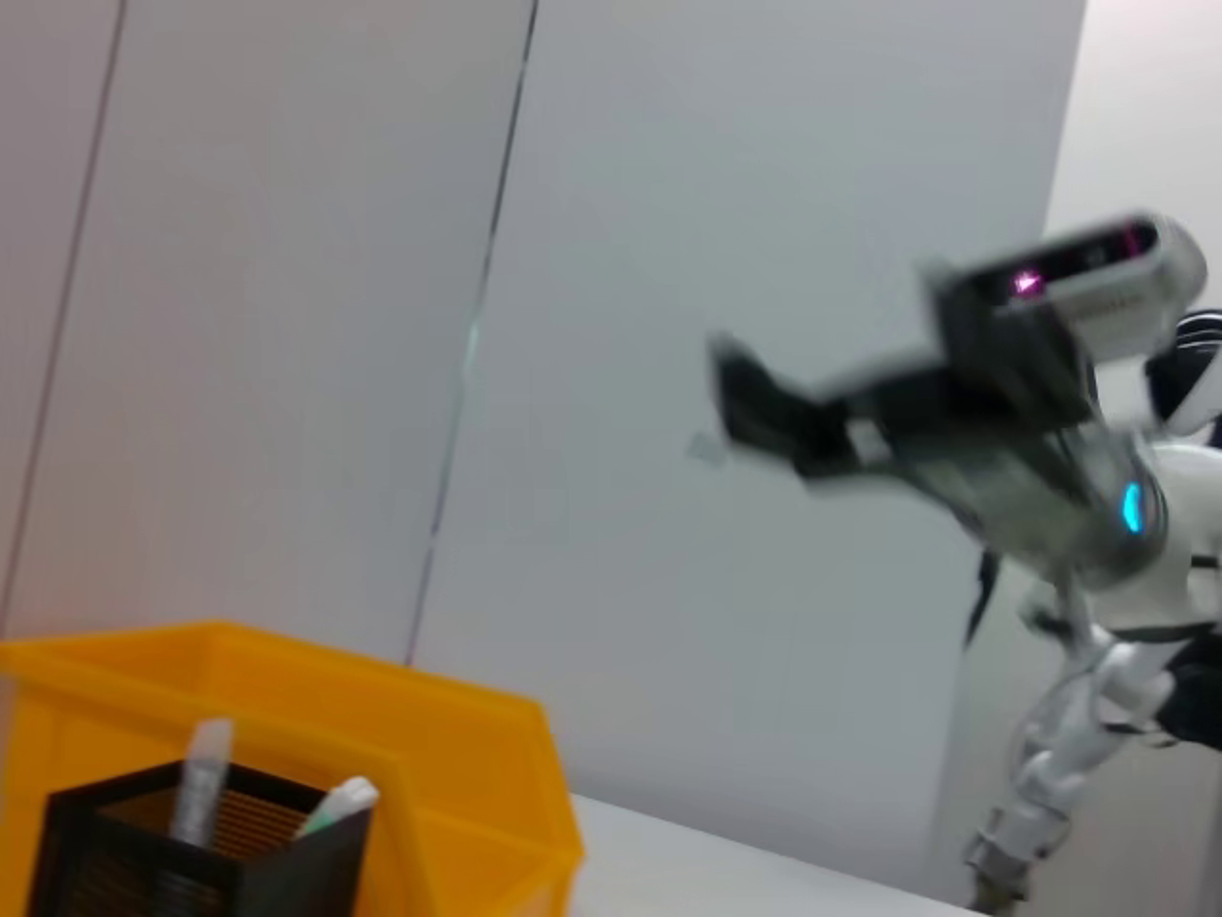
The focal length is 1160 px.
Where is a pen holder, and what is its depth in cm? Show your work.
Position in the image: (107, 860)
Edge pixels: (42, 840), (365, 840)
Size in the image = 365 - 42 = 323 px
Actual size ≈ 9.5 cm
Depth = focal length × actual size / size in the image = 1160 × 9.5 / 323 = 34.1 cm
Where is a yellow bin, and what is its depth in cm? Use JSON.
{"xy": [472, 822], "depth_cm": 54.1}
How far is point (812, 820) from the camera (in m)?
0.839
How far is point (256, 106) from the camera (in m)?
0.623
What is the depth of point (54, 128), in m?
0.502
